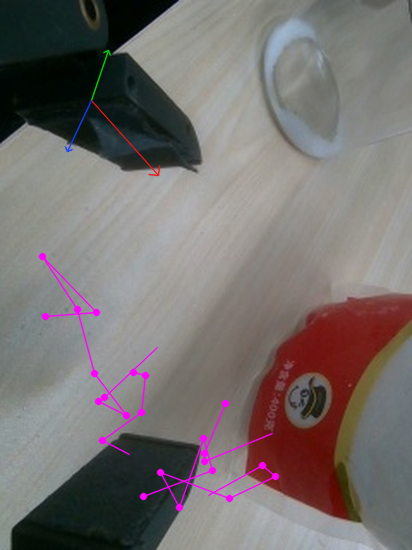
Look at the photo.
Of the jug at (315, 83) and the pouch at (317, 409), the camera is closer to the pouch.
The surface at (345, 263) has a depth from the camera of 234 mm.
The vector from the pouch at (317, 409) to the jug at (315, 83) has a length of 153 mm.
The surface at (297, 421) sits 148 mm from the camera.
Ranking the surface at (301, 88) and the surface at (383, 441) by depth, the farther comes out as the surface at (301, 88).
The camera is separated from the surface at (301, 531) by 203 mm.
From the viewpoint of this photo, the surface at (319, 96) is 184 mm away.
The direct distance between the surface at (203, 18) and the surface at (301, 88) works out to 59 mm.
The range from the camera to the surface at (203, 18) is 171 mm.
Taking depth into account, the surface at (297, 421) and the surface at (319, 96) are 153 mm apart.
